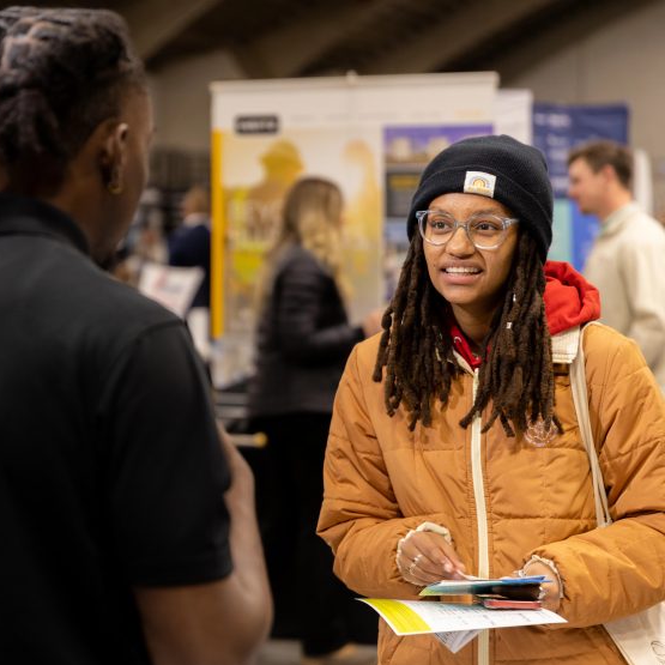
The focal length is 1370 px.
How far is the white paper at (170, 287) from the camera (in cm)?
675.8
